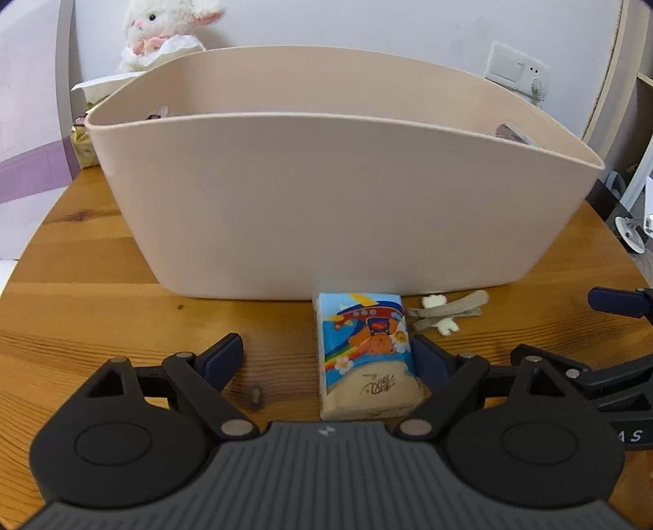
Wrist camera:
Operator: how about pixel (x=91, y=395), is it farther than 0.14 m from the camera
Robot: nope
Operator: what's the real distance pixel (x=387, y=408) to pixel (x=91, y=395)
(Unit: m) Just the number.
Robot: 0.113
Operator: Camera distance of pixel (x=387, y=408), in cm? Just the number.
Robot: 11.9
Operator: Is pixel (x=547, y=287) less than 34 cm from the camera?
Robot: yep
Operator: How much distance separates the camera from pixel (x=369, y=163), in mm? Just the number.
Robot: 100
